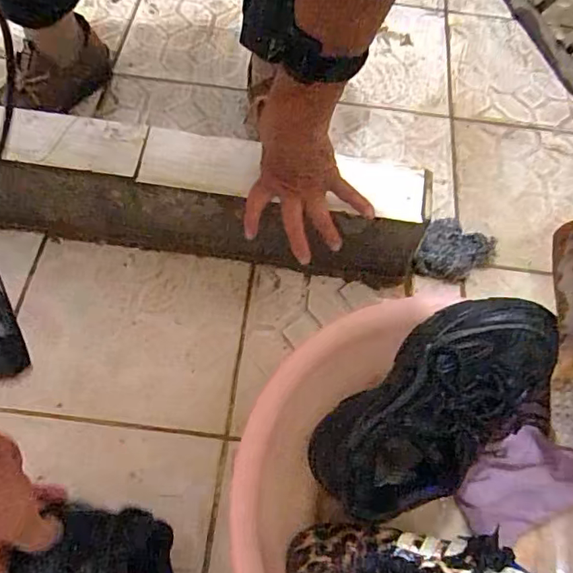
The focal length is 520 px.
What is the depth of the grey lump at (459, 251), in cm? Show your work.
Edges: (415, 251), (496, 251)
Actual size ≈ 9.9 cm
Size in pixels = 496 - 415 = 81 px
Distance from the camera = focal length × actual size / size in pixels = 520 × 9.9 / 81 = 63.6 cm
